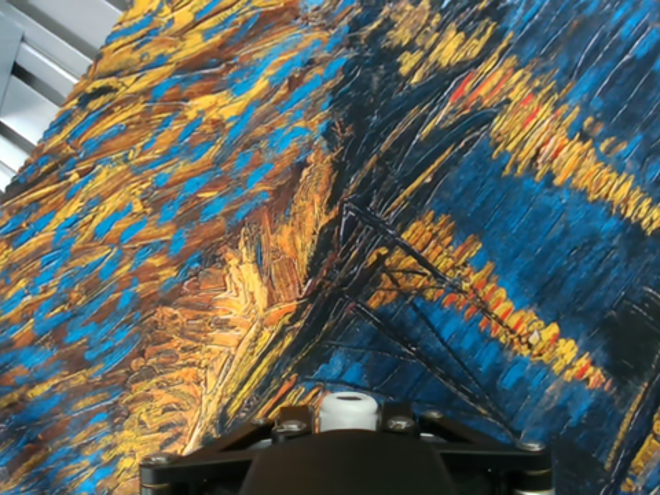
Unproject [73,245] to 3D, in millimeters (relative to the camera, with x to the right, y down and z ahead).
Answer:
(-181, -2, 449)

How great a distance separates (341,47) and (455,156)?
110 millimetres

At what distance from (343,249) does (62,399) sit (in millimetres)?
224

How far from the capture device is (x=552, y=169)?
1.378ft

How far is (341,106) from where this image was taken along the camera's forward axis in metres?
0.435

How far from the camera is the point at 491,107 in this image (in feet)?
1.396

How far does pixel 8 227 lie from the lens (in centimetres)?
45.4

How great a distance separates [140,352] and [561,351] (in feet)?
0.949

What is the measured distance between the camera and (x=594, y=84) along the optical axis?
0.420 metres

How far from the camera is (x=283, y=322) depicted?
43.4 cm

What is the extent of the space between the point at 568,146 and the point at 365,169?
0.456ft

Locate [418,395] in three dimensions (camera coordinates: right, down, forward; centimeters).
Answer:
(6.1, 10.0, 42.5)

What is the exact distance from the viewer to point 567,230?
417mm

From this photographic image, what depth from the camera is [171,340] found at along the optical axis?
44.0cm

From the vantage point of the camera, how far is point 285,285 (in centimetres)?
43.4

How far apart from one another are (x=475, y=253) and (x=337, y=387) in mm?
132

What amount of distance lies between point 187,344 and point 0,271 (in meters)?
0.144

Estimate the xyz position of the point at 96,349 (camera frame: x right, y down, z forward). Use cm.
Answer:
(-16.3, 7.1, 44.4)
